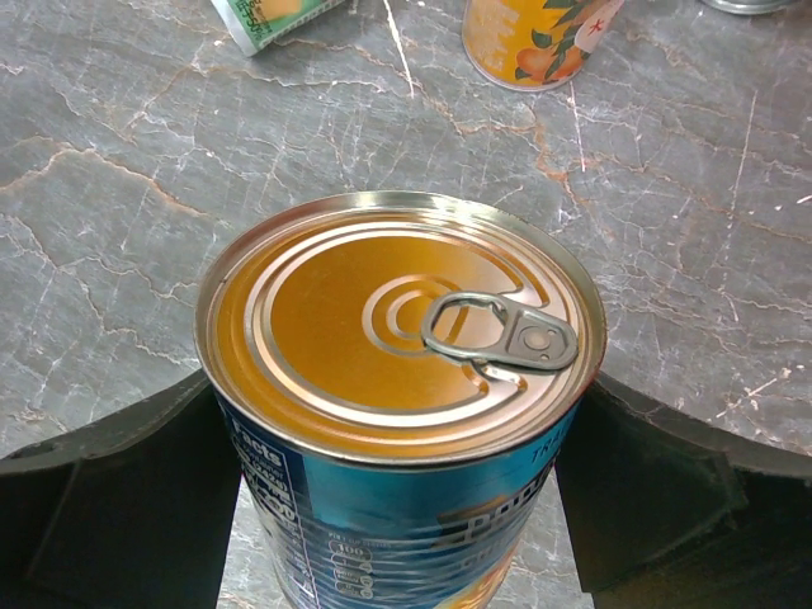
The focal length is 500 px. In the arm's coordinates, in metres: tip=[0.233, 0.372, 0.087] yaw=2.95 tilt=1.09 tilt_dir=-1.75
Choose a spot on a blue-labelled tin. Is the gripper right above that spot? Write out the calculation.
Blue-labelled tin: pixel (401, 345)
Where the gripper would land: (399, 361)
Error right in the picture ≈ 0.002 m
Error up in the picture ≈ -0.002 m
Picture right, in the arm's axes = (cos(yaw), sin(yaw)) = (cos(2.95), sin(2.95)) = (-0.982, 0.190)
Picture up, in the arm's axes = (-sin(yaw), cos(yaw)) = (-0.190, -0.982)
Move = error right × picture right + error up × picture up = 0.002 × (-0.982, 0.190) + (-0.002) × (-0.190, -0.982) = (-0.002, 0.002) m
Goal = tip + move = (0.233, 0.372) + (-0.002, 0.002) = (0.231, 0.374) m
Length of the move = √((-0.002)² + 0.002²) = 0.003 m
Lined up (within 0.02 m)? 0.003 < 0.02, so yes
